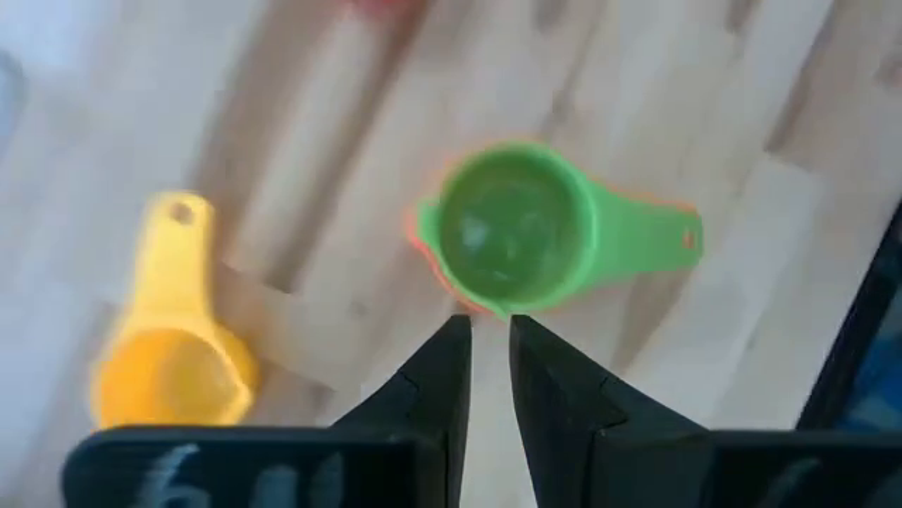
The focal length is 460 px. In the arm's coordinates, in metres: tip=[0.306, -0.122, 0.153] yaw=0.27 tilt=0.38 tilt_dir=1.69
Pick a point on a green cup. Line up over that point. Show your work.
Green cup: at (527, 232)
Where the gripper would land: (455, 296)
Offset right in the picture ≈ 0.041 m
Offset up in the picture ≈ 0.039 m
Picture right, in the arm's axes = (cos(yaw), sin(yaw)) = (cos(0.27), sin(0.27)) = (0.964, 0.267)
Picture up, in the arm's axes = (-sin(yaw), cos(yaw)) = (-0.267, 0.964)
Move = offset right × picture right + offset up × picture up = 0.041 × (0.964, 0.267) + 0.039 × (-0.267, 0.964) = (0.029, 0.049) m
Goal = tip + move = (0.306, -0.122) + (0.029, 0.049) = (0.335, -0.073) m
Length of the move = √(0.029² + 0.049²) = 0.057 m
Lined up already (within 0.02 m)? 0.057 ≥ 0.02, so no
